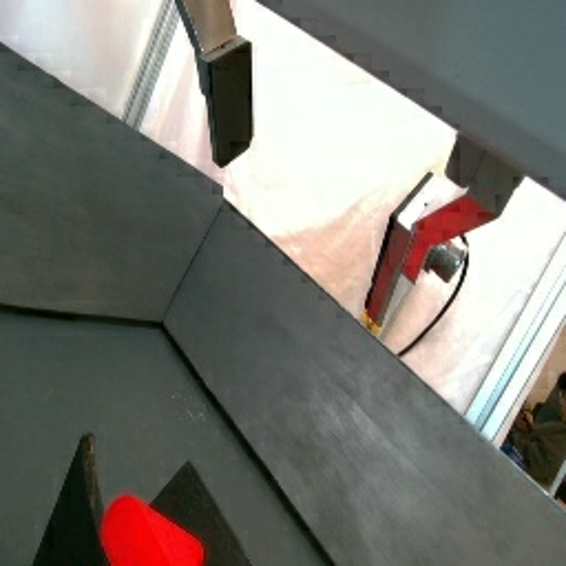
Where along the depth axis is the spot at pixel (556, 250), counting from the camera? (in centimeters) 45.6
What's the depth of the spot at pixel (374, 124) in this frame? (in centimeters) 58.8
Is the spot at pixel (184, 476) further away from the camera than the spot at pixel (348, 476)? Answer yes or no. No
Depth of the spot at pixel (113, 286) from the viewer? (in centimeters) 42.8
